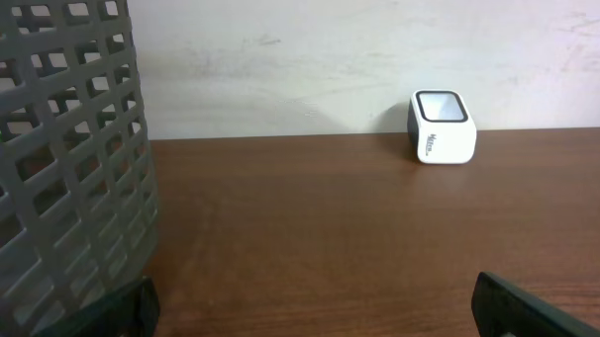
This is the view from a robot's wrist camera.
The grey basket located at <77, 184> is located 20.1cm from the end effector's fingertips.
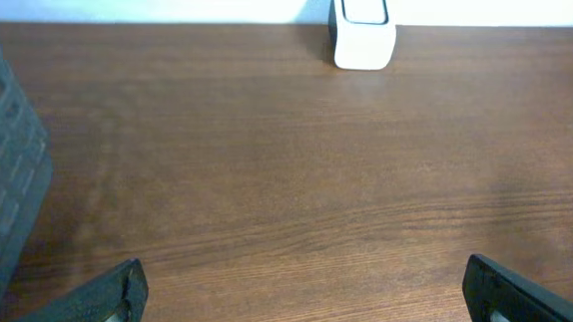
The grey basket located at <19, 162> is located 30.8cm from the end effector's fingertips.
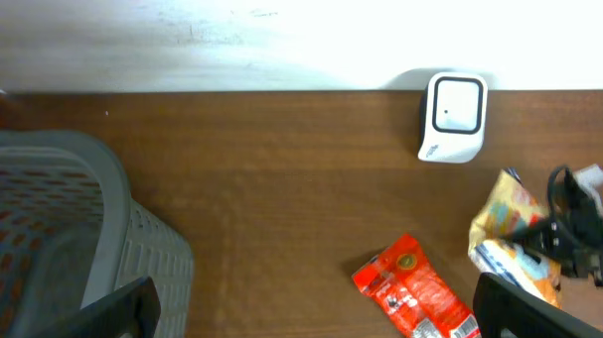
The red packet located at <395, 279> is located 39.1cm from the end effector's fingertips.
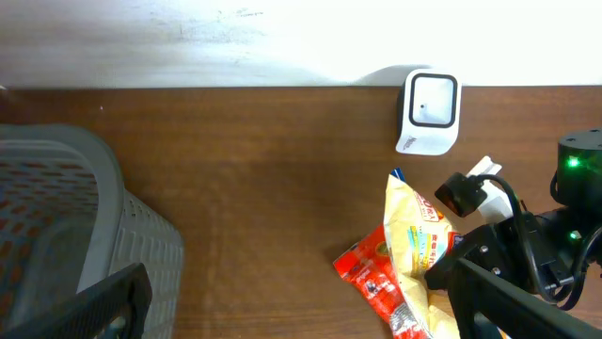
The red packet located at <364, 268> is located 38.9cm from the end effector's fingertips.
